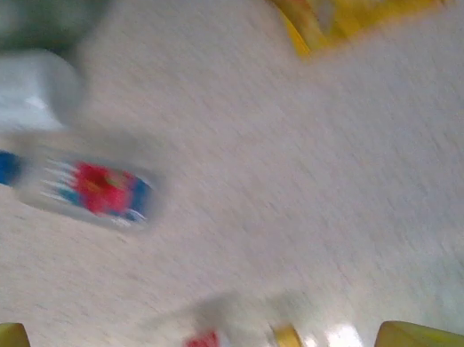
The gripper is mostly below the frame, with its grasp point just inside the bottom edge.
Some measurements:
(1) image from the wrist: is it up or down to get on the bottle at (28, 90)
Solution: up
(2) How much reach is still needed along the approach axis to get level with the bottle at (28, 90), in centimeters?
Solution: 22.0 cm
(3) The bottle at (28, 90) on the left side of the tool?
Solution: yes
